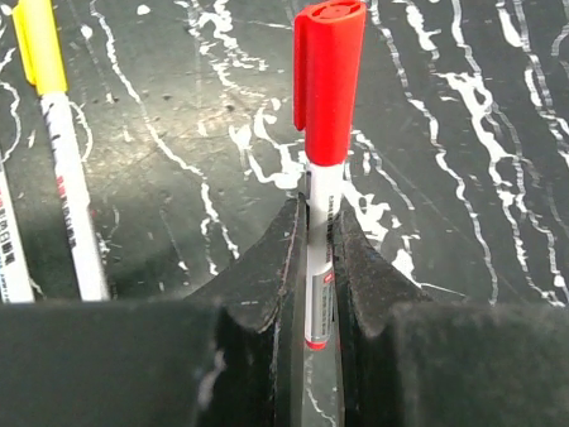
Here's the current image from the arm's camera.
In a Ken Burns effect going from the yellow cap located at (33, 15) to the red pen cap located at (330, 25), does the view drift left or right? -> right
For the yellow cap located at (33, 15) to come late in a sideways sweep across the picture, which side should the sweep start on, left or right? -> right
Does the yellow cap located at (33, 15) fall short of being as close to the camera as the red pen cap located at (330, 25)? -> yes
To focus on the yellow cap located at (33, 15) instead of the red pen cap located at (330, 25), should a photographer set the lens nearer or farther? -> farther
